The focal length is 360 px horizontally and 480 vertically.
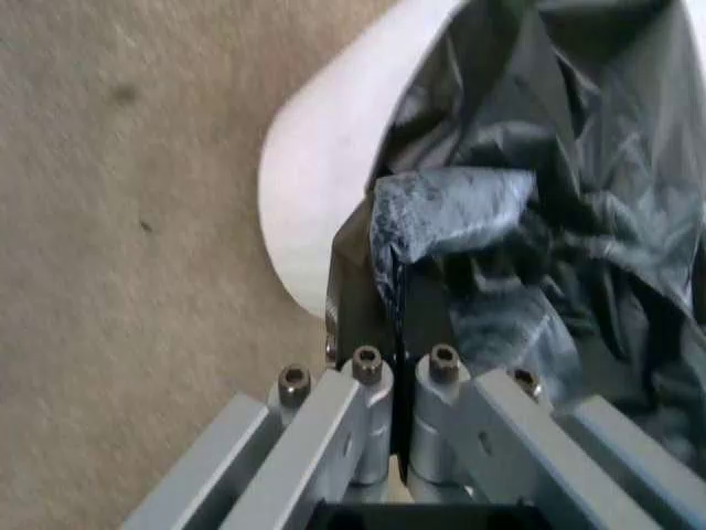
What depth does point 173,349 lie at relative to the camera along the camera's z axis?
31.5 cm

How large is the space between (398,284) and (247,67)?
335mm

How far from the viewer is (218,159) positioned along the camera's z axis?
13.81 inches

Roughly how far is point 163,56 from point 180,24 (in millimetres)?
32

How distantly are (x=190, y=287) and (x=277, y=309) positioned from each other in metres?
0.095

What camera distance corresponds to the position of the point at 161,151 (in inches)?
12.36

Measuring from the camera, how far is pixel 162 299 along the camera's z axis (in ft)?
1.016

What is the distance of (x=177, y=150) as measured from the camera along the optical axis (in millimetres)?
323

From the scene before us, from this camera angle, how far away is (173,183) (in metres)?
0.320

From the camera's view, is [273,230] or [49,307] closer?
[49,307]

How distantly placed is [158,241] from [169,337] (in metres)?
0.064

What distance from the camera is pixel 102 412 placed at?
0.905 ft

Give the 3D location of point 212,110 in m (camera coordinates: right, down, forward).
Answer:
(-0.136, -0.114, 0.348)

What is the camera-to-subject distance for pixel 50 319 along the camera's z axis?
257mm

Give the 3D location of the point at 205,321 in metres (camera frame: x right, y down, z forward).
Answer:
(-0.137, 0.040, 0.335)

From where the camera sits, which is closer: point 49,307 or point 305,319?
point 49,307

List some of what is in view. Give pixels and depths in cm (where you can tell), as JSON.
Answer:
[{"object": "trash bin", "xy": [332, 166], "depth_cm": 28.6}, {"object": "garbage bag", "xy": [552, 199]}]
